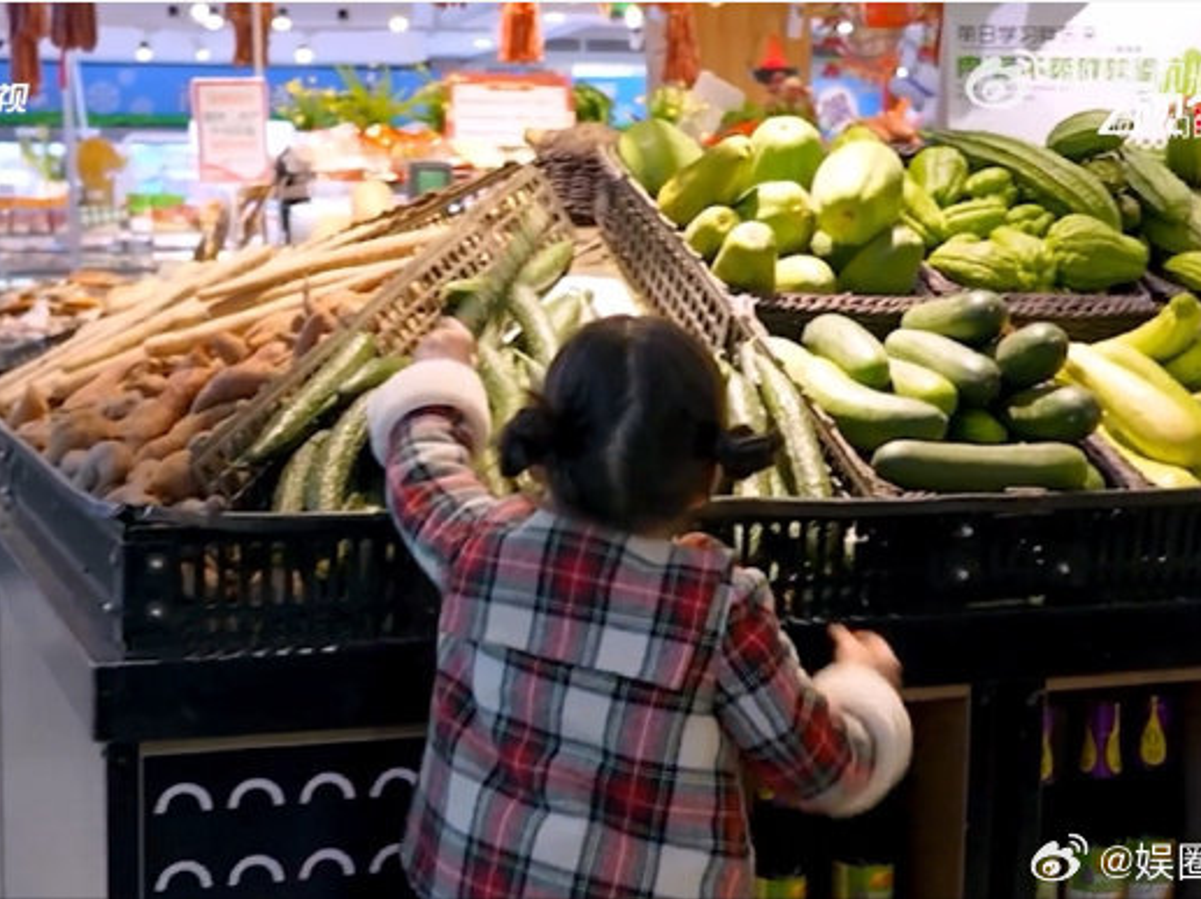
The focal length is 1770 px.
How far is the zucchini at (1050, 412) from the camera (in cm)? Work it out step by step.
Opposite edges: (1002, 412), (1100, 413)
Physical size ≈ 12.3 cm
Size in pixels = √((1100 − 1002)² + (413 − 412)²) = 98 px
Distance = focal length × physical size / size in pixels = 1770 × 12.3 / 98 = 222.2 cm
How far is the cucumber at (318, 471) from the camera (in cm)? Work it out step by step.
Opposite edges: (321, 432), (314, 512)
Physical size ≈ 8.8 cm
Size in pixels = √((321 − 314)² + (512 − 432)²) = 80 px
Distance = focal length × physical size / size in pixels = 1770 × 8.8 / 80 = 194.7 cm
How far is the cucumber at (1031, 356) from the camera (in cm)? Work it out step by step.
Opposite edges: (993, 356), (1066, 356)
Physical size ≈ 9.2 cm
Size in pixels = 1066 − 993 = 73 px
Distance = focal length × physical size / size in pixels = 1770 × 9.2 / 73 = 223.1 cm
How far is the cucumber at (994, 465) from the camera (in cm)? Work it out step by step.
Opposite edges: (870, 465), (1090, 470)
Physical size ≈ 26.0 cm
Size in pixels = √((1090 − 870)² + (470 − 465)²) = 220 px
Distance = focal length × physical size / size in pixels = 1770 × 26.0 / 220 = 209.2 cm
